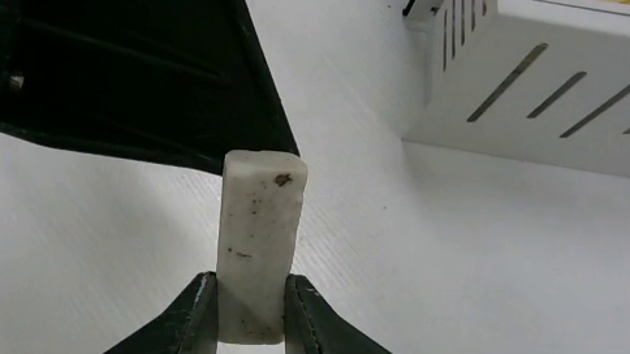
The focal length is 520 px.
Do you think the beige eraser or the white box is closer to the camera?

beige eraser

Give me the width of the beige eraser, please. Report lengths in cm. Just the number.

2.0

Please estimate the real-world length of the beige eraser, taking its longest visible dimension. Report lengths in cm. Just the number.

5.6

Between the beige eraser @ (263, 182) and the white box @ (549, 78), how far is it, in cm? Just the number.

22.3

